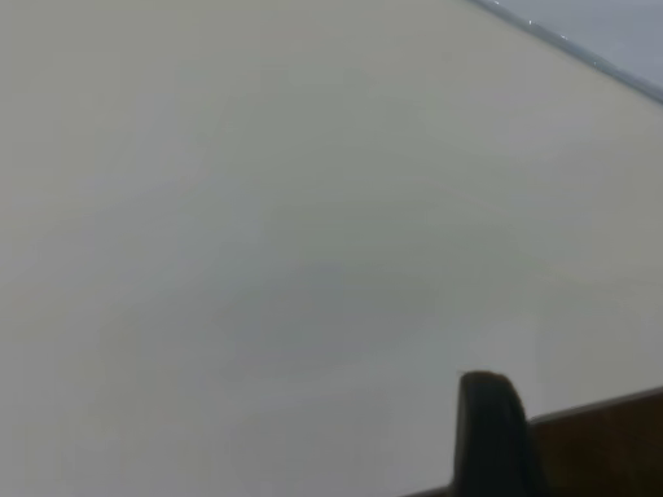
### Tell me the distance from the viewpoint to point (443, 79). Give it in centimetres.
It's about 56.8 cm away.

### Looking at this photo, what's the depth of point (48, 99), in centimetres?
Point (48, 99) sits about 58.7 cm away.

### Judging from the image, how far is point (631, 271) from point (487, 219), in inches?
~3.7 in

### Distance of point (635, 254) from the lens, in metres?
Close to 0.497 m.

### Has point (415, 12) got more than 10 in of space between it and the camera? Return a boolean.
true

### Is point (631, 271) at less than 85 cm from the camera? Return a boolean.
true

